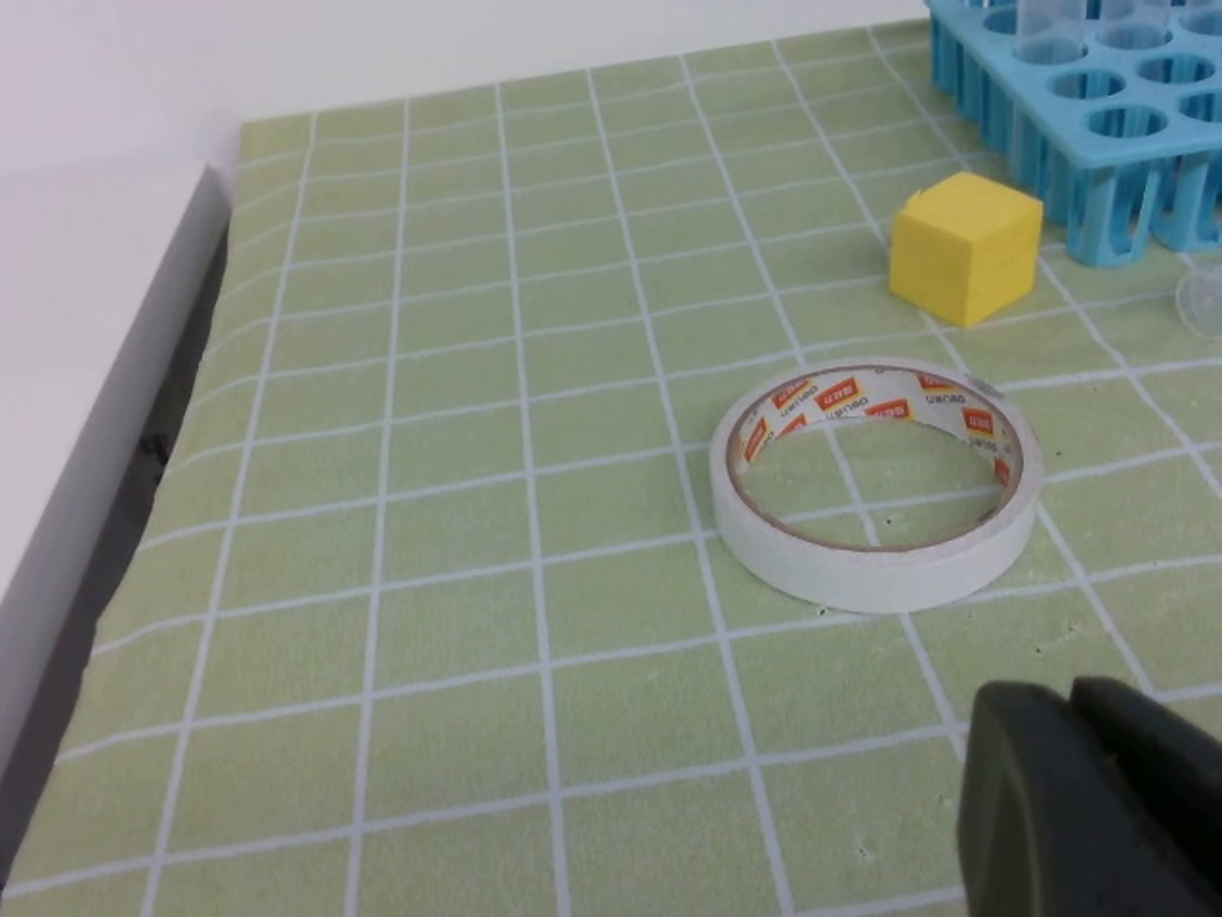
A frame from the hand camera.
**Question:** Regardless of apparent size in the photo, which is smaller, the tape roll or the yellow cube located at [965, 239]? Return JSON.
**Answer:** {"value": "yellow cube"}

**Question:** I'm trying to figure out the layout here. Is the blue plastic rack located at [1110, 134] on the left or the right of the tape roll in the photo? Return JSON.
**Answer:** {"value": "right"}

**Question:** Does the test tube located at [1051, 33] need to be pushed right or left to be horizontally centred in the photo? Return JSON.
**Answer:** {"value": "left"}

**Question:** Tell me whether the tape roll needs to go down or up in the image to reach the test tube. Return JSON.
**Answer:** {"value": "up"}

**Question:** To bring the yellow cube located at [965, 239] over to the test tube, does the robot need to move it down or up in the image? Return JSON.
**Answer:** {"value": "up"}

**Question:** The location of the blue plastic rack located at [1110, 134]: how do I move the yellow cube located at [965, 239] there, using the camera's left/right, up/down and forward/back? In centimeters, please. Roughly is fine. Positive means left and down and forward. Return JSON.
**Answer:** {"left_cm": -6, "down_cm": -4, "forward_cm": 3}

